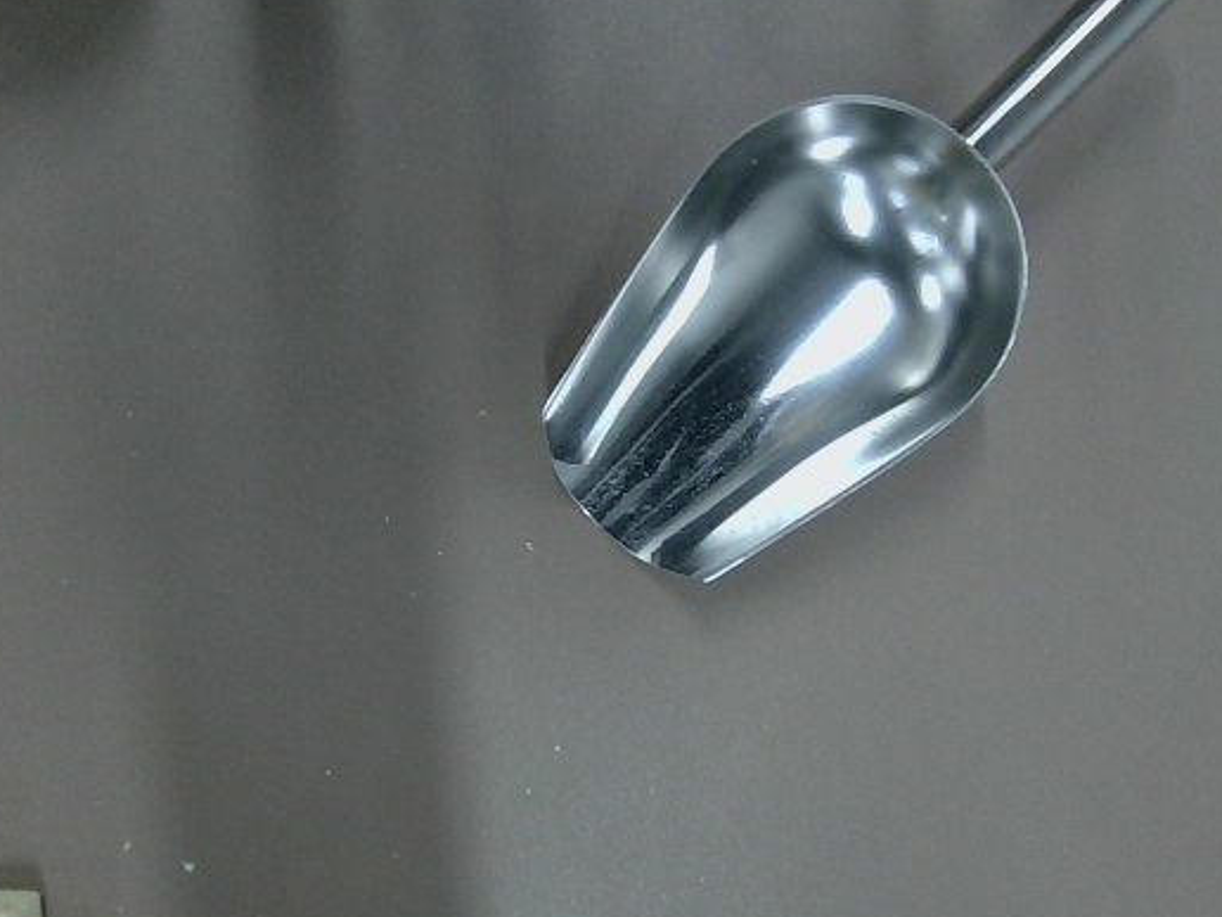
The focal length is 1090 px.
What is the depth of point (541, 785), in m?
0.34
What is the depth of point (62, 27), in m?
0.33
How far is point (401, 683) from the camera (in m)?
0.34
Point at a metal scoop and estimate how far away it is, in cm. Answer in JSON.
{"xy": [820, 306], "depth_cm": 31.2}
